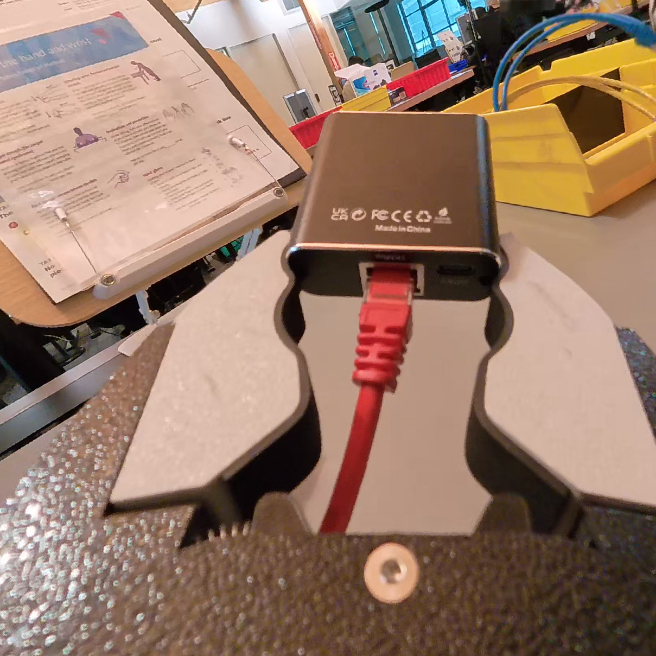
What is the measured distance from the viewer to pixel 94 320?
192.2cm

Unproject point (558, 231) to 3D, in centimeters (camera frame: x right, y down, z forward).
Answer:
(19.7, -8.2, 33.9)

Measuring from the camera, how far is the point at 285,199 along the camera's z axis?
0.50m

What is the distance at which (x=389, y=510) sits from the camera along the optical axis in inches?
8.09

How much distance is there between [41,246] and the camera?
1.438 feet

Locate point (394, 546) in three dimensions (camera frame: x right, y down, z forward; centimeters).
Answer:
(0.8, 2.5, 5.4)

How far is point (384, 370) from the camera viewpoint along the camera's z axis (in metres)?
0.10

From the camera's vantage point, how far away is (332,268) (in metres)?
0.11

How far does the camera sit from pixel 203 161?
0.50 meters

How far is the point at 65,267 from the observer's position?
434 millimetres

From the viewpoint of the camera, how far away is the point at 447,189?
108 millimetres

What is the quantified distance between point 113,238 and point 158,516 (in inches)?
17.29

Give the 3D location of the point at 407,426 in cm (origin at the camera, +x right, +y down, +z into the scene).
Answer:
(4.5, 5.2, 24.2)
